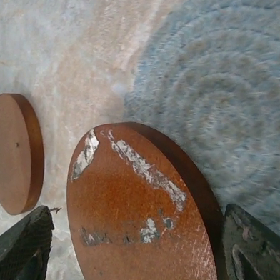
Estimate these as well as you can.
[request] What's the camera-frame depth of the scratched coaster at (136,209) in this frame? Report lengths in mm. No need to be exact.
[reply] 116 millimeters
